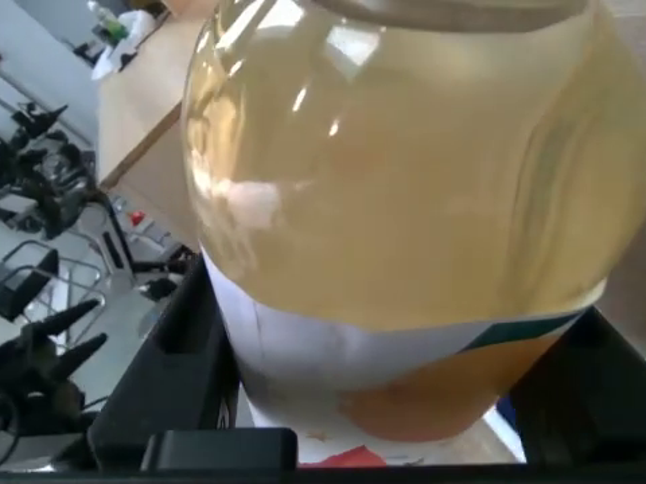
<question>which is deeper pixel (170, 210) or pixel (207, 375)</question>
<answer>pixel (170, 210)</answer>
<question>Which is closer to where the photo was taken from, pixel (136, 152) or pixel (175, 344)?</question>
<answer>pixel (175, 344)</answer>
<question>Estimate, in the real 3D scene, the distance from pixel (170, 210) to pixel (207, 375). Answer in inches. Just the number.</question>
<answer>27.6</answer>
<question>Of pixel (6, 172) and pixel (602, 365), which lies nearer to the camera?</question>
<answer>pixel (602, 365)</answer>
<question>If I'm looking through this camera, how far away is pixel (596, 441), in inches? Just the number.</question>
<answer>2.6</answer>
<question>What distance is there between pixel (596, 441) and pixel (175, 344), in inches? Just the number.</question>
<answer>2.8</answer>
